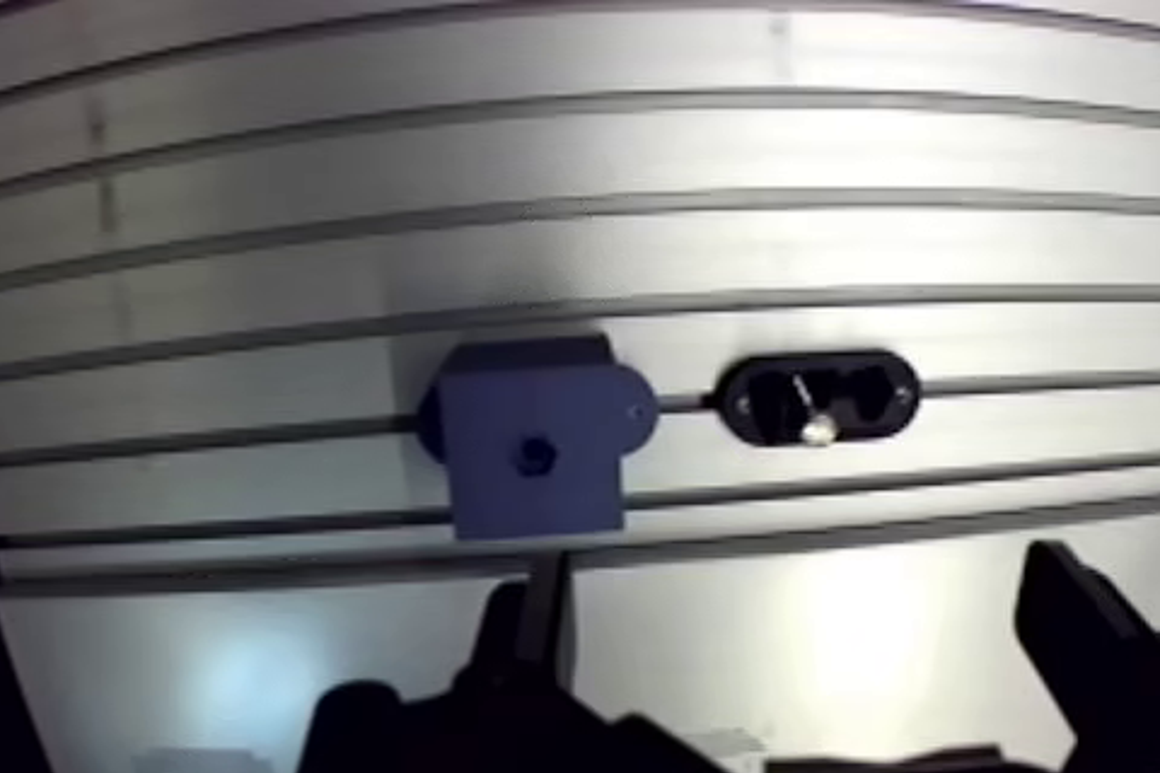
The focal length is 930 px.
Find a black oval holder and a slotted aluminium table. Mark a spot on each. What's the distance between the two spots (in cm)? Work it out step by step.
Black oval holder: at (820, 399), depth ≈ 43.6 cm
Slotted aluminium table: at (583, 148), depth ≈ 42.1 cm
Offset across the image ≈ 16.3 cm
Depth offset = 43.6 - 42.1 = 1.5 cm
Distance = sqrt(offset across the image^2 + depth offset^2) = sqrt(16.3^2 + 1.5^2) = 16.4 cm
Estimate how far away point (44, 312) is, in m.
0.418
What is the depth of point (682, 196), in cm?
44.0
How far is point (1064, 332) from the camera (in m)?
0.466
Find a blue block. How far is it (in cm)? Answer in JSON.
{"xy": [532, 440], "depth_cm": 39.8}
